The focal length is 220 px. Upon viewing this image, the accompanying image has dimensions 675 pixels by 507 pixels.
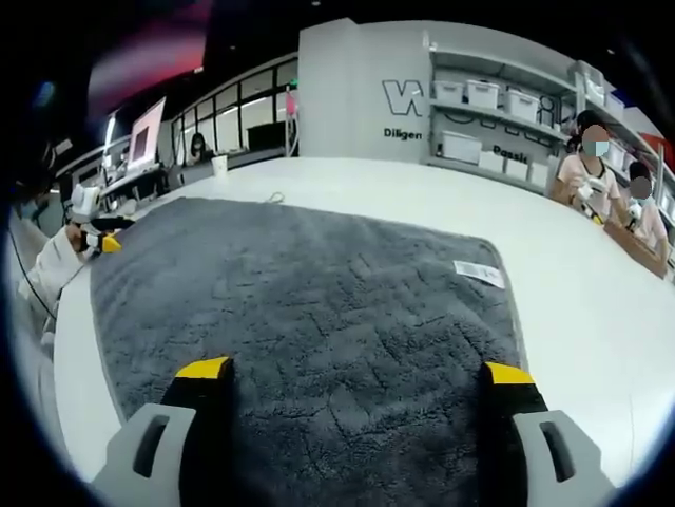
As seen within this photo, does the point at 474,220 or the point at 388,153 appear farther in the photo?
the point at 388,153

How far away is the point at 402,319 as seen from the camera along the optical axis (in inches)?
5.60

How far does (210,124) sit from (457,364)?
6.171m

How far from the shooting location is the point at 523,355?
0.109 meters

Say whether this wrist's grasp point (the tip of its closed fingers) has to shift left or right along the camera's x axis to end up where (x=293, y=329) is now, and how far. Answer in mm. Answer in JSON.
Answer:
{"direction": "left", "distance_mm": 47}

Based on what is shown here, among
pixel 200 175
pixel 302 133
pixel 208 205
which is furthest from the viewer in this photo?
pixel 302 133

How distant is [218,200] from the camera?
0.413m

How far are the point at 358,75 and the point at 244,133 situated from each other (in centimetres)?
284.7

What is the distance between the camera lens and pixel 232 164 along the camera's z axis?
204.5 cm

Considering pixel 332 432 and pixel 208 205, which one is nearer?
pixel 332 432

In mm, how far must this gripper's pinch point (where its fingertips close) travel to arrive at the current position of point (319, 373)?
34

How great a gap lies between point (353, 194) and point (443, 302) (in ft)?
0.992

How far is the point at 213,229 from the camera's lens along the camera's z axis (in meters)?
0.276

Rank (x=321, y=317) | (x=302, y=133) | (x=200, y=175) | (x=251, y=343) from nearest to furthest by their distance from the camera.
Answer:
(x=251, y=343) < (x=321, y=317) < (x=200, y=175) < (x=302, y=133)

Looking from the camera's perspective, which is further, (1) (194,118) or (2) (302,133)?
(1) (194,118)

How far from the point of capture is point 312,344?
126 mm

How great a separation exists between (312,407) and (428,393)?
0.194ft

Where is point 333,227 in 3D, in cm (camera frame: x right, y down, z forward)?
(-1.9, -4.3, 26.9)

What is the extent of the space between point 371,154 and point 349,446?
283.7 cm

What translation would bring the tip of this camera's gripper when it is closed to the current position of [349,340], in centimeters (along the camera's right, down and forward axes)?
(-1.1, -0.9, 0.1)

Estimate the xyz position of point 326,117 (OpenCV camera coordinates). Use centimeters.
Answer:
(-29.5, -185.3, 241.1)

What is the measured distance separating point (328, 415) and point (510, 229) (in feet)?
1.211

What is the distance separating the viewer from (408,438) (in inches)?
2.97

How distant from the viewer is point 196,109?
3.796 meters

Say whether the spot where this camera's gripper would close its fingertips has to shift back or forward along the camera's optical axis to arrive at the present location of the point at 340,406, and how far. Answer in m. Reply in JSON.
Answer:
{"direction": "back", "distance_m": 0.035}

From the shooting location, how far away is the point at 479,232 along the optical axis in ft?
0.900

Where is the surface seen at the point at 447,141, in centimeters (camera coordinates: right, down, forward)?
(94.5, -117.2, 177.0)
